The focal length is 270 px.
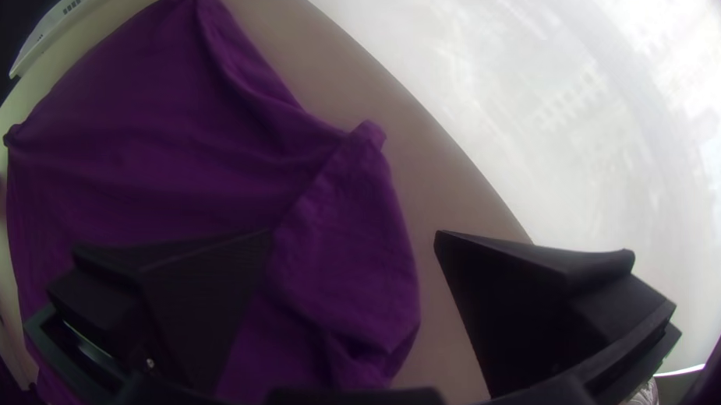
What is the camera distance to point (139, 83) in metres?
0.195

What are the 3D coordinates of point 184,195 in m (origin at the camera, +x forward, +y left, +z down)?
(0.183, 0.142, -0.002)

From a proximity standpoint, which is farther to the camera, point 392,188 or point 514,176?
point 514,176

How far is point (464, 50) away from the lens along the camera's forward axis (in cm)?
35.7

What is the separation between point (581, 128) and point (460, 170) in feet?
0.860

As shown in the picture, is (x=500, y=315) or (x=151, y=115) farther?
(x=151, y=115)

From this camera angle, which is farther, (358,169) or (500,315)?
(358,169)

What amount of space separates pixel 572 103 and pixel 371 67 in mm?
321

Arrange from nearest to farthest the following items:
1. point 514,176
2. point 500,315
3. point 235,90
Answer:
point 500,315 < point 235,90 < point 514,176

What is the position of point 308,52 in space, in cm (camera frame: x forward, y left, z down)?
(26.5, 5.9, -16.8)

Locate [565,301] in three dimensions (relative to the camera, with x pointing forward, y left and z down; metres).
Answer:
(0.043, -0.044, 0.023)

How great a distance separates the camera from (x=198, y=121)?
209 mm

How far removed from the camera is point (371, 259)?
0.196 m

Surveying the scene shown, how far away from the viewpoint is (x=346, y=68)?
0.269m

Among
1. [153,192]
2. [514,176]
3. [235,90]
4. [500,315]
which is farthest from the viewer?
[514,176]

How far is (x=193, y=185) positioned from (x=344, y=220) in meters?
0.127

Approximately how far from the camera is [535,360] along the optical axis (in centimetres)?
4.9

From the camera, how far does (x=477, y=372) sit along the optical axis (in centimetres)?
21.4

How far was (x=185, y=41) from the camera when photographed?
0.739ft

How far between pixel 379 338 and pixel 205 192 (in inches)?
6.83

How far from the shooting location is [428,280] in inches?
9.02

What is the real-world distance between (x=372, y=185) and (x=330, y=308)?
9.7 centimetres

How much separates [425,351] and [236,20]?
0.428 meters
